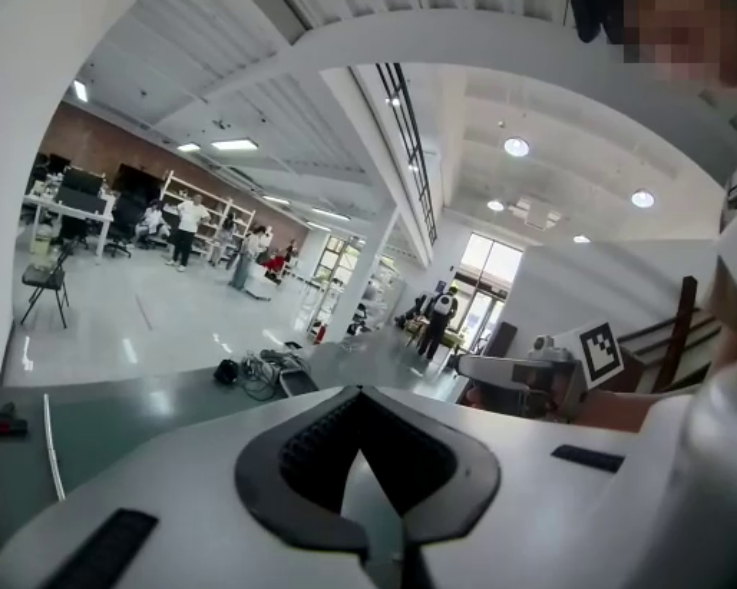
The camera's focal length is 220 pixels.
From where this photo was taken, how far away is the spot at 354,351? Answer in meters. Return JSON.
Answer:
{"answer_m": 3.459}
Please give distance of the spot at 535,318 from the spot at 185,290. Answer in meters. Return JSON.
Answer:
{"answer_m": 4.958}
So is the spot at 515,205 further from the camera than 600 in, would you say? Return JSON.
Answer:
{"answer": false}
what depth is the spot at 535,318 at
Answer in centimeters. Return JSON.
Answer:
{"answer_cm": 170.9}
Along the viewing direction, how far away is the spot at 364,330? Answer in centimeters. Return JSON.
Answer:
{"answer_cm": 508.1}
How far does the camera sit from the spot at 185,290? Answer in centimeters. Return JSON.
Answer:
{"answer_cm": 313.0}
